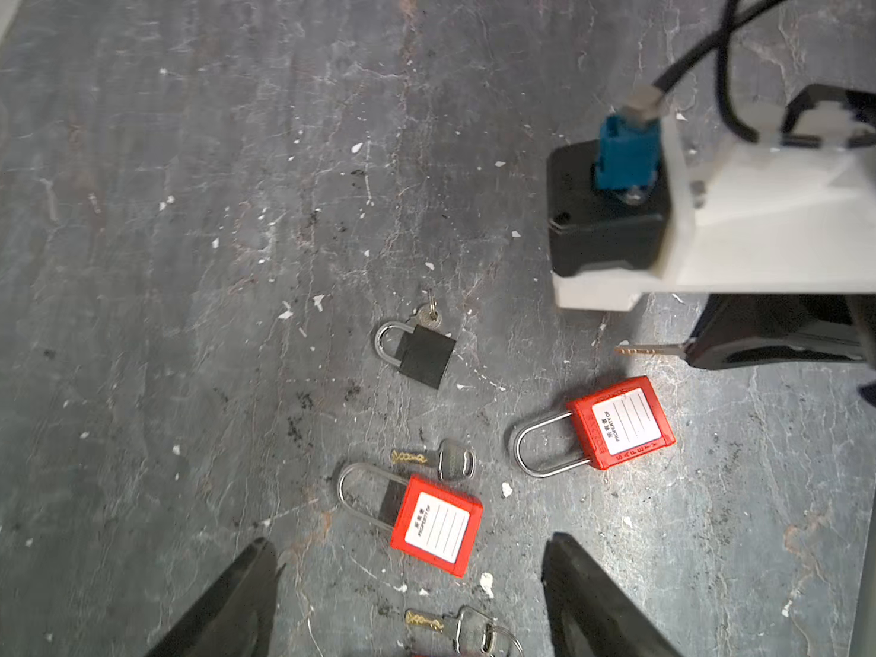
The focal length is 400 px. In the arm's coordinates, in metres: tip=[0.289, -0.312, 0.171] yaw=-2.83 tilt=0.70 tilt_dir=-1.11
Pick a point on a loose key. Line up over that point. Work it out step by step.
Loose key: pixel (435, 461)
Where the gripper would land: (435, 487)
Offset right in the picture ≈ 0.000 m
Offset up in the picture ≈ 0.013 m
Picture right, in the arm's axes = (cos(yaw), sin(yaw)) = (cos(-2.83), sin(-2.83)) = (-0.952, -0.307)
Picture up, in the arm's axes = (-sin(yaw), cos(yaw)) = (0.307, -0.952)
Move = offset right · picture right + offset up · picture up = 0.000 · (-0.952, -0.307) + 0.013 · (0.307, -0.952) = (0.004, -0.012) m
Target = tip + move = (0.289, -0.312) + (0.004, -0.012) = (0.293, -0.324) m
Length of the move = √(0.004² + (-0.012)²) = 0.013 m
Already lined up (within 0.02 m)? 0.013 < 0.02, so yes
